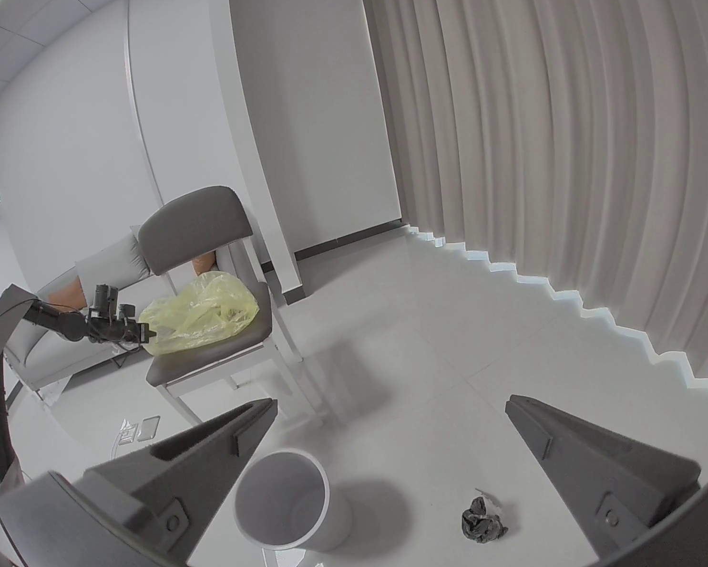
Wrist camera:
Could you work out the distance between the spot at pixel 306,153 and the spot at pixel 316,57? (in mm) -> About 847 millimetres.
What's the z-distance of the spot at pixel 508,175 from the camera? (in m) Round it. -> About 1.06 metres.
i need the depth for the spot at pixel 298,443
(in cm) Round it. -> About 75 centimetres.
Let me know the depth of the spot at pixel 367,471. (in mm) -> About 613 millimetres.
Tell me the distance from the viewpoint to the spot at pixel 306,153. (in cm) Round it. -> About 190 centimetres.
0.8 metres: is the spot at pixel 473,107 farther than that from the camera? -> Yes.
